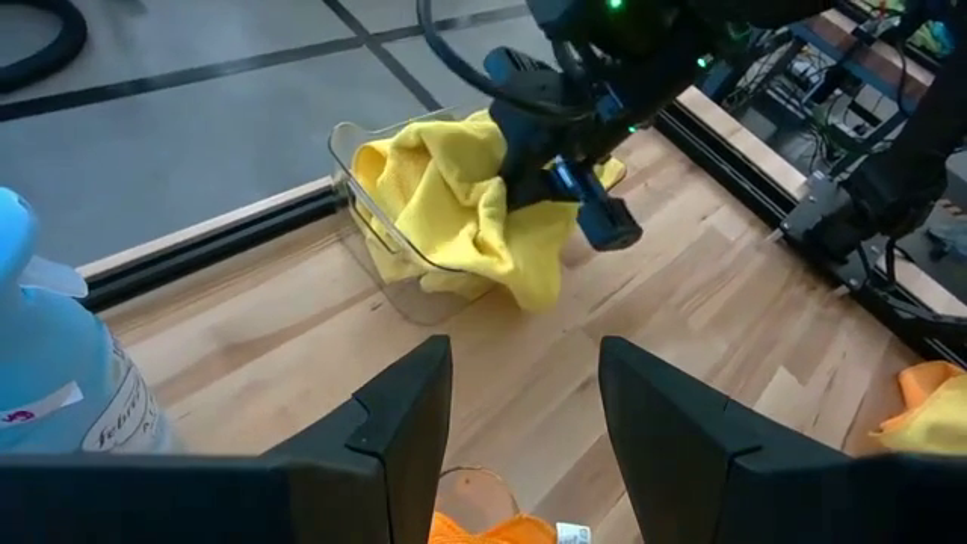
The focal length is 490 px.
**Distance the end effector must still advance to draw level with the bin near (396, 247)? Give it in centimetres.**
31.7cm

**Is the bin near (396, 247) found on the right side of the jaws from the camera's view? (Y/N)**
N

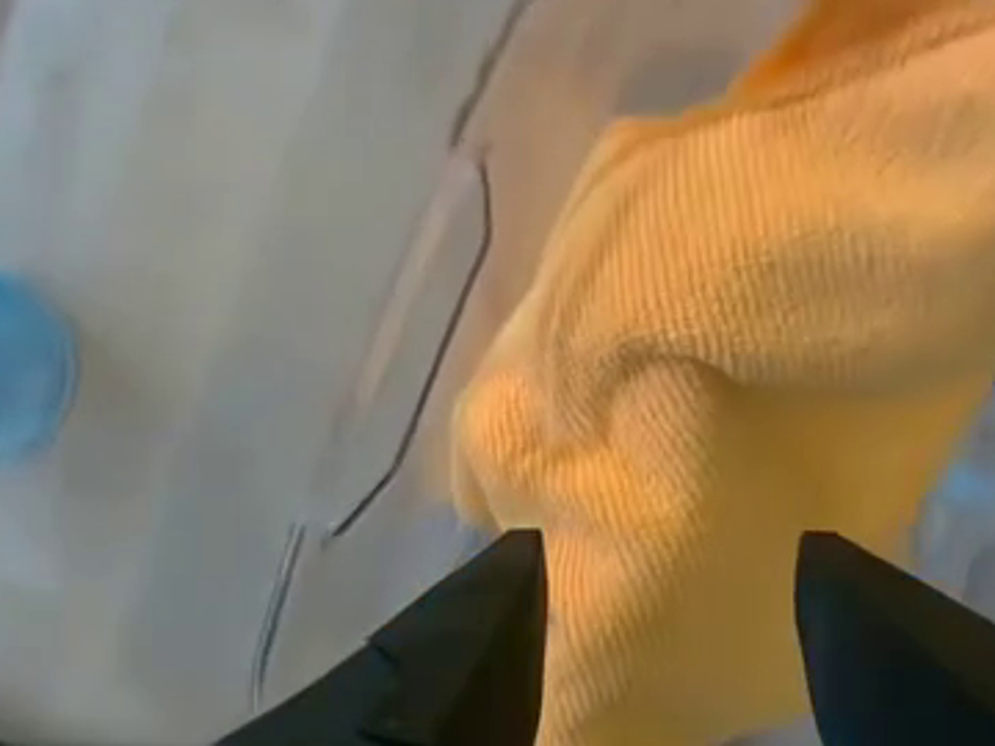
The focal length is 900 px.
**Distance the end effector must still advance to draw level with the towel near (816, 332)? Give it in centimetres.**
6.0cm

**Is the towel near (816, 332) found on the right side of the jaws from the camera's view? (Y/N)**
Y

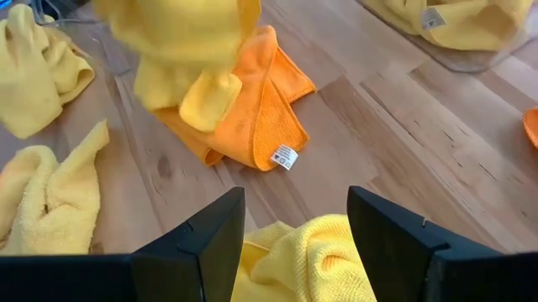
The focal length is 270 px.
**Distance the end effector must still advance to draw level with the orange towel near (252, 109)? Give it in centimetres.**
19.5cm

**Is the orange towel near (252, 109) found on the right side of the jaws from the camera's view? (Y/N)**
N

